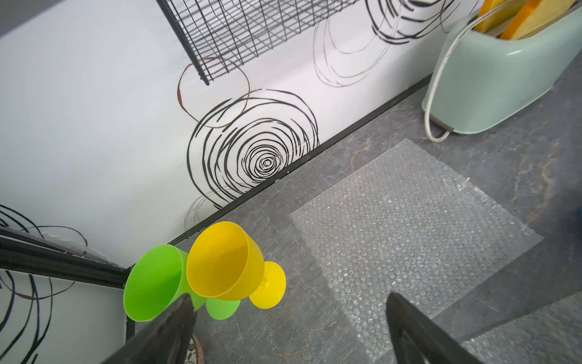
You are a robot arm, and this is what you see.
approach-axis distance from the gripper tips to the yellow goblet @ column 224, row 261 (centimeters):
14.8
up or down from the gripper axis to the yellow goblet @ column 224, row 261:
down
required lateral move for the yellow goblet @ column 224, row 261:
left
